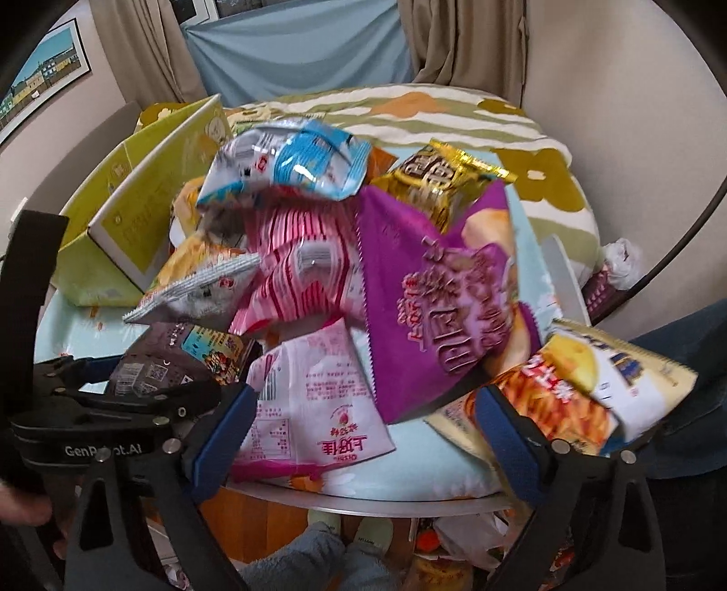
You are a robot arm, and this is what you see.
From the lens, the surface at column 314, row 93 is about 929 millimetres away.
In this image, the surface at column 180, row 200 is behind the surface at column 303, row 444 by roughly 54 millimetres.
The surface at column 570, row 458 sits 56 millimetres from the camera.
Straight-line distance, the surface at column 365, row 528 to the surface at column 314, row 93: 1644 millimetres.
